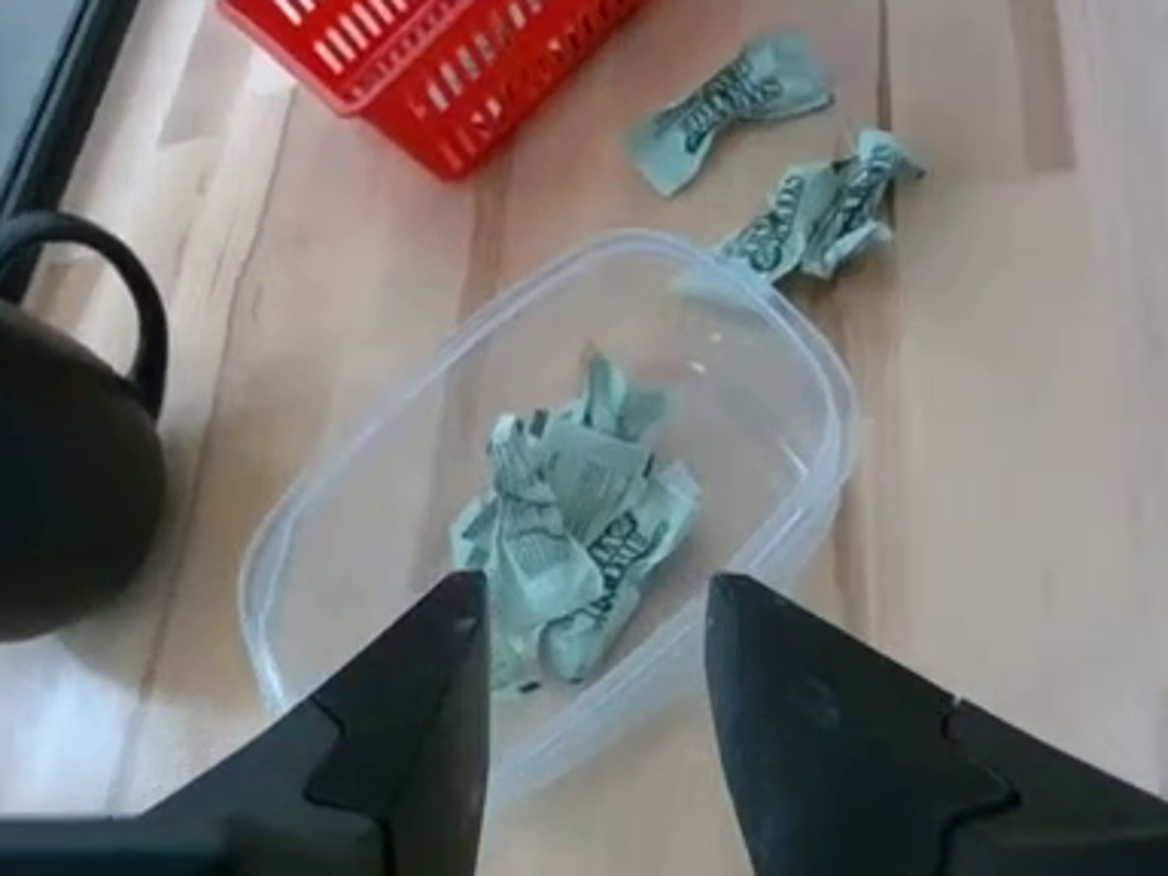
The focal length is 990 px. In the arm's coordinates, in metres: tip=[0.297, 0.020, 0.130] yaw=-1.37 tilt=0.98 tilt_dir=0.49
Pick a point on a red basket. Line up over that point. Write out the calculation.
Red basket: at (430, 59)
Spot straight below the gripper: (801, 833)
Error right in the image ~ -0.063 m
Error up in the image ~ 0.212 m
Image right, in the arm's axes = (cos(yaw), sin(yaw)) = (cos(-1.37), sin(-1.37)) = (0.199, -0.980)
Image up, in the arm's axes = (-sin(yaw), cos(yaw)) = (0.980, 0.199)
Move = error right * image right + error up * image up = -0.063 * (0.199, -0.980) + 0.212 * (0.980, 0.199) = (0.195, 0.104) m
New position = tip + move = (0.297, 0.020) + (0.195, 0.104) = (0.492, 0.124) m
Distance to move = sqrt(0.195**2 + 0.104**2) = 0.221 m
Lined up before moving (within 0.02 m)? 0.221 >= 0.02, so no
